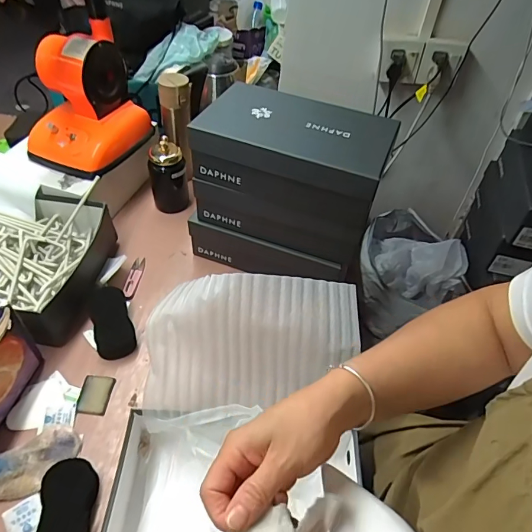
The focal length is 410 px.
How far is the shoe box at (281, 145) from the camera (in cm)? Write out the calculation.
Endpoints: (188, 125), (381, 176)
Real size ~ 32.5 cm
Size in the image = sqrt((381 - 188)**2 + (176 - 125)**2) = 200 px
Depth = focal length * real size / size in the image = 410 * 32.5 / 200 = 66.6 cm
